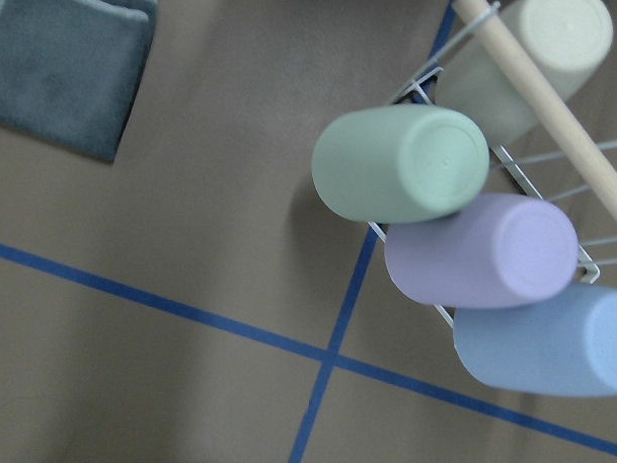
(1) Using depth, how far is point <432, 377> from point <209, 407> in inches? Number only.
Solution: 7.2
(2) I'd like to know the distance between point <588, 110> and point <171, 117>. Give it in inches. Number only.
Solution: 14.4
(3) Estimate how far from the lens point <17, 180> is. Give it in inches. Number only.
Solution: 14.1
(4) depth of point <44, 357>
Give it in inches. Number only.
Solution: 14.0
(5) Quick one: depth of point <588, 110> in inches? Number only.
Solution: 16.5
